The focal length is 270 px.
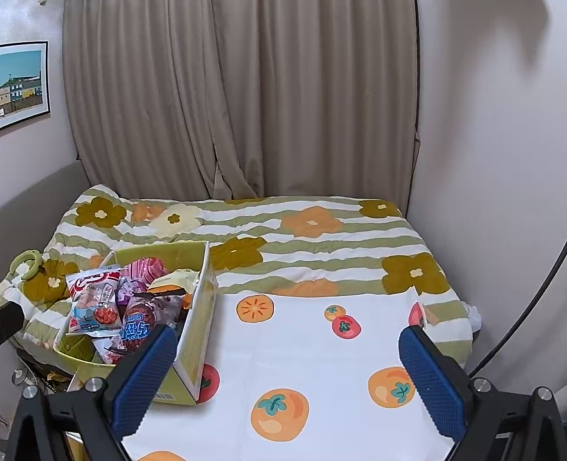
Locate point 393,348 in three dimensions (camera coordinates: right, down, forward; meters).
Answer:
(0.214, 0.224, 0.445)

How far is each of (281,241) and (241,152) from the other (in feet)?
2.221

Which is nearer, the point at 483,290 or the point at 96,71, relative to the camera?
the point at 483,290

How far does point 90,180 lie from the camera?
1.484 meters

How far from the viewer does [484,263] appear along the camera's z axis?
837 mm

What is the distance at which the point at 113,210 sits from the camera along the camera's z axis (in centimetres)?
129.6

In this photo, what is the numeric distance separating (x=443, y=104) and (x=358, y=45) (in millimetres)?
588

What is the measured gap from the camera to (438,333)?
665 mm

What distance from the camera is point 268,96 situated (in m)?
1.388

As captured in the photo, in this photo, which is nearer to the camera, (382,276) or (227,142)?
(382,276)

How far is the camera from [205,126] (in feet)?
4.681

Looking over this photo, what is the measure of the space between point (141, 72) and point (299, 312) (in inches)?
63.96

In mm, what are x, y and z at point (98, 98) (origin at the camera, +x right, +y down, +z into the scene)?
(-1193, -890, 1246)

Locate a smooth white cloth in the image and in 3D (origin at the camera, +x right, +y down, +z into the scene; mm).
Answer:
[319, 372], at (64, 247, 413)

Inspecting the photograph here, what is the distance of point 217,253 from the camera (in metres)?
1.078

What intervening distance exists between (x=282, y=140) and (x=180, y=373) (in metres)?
1.392

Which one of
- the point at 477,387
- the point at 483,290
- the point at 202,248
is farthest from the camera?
the point at 483,290

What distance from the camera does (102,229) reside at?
1.141m
